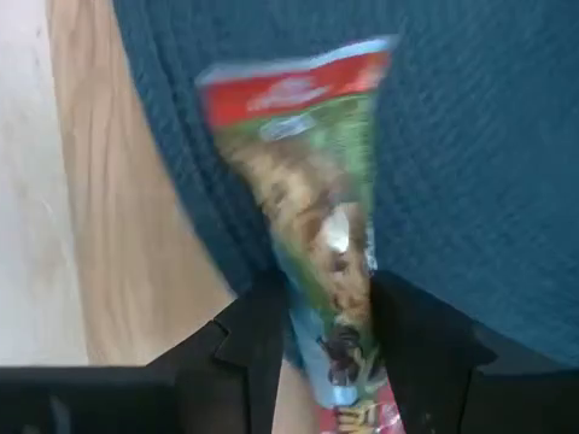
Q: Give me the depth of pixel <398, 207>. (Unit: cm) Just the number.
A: 11.7
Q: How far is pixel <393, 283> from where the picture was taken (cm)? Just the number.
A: 9.6
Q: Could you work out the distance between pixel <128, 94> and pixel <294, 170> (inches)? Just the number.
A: 2.0
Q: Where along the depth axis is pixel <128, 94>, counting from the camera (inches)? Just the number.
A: 4.1
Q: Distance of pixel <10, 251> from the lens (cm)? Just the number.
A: 10.5
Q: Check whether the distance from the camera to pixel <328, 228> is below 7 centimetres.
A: no
